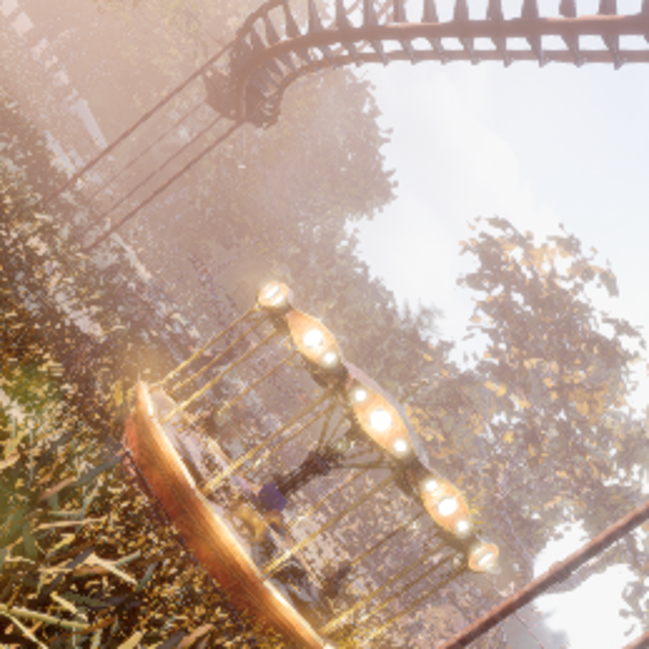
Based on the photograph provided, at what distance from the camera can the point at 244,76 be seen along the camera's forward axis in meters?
26.4

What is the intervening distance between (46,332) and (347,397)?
8282 millimetres

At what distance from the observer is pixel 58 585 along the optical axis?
5164 millimetres

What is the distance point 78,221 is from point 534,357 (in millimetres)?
43849

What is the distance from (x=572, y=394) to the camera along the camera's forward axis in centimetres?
5992

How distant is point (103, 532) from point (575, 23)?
15.1m

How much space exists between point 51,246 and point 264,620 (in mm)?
14067

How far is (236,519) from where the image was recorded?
56.0 ft

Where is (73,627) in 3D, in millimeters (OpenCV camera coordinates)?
(-1575, 1912, 4671)

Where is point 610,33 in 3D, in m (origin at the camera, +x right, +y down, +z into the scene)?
(5.41, -5.62, 18.01)

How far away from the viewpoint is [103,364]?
2297 cm

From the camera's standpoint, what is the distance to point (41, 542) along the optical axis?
6282mm

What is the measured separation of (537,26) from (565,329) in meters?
41.1

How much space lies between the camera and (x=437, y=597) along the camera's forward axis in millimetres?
59266

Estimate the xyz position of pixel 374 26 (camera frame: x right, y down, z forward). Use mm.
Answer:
(1025, -7476, 22071)

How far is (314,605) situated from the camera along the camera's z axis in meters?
17.5

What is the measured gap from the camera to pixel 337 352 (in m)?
15.2
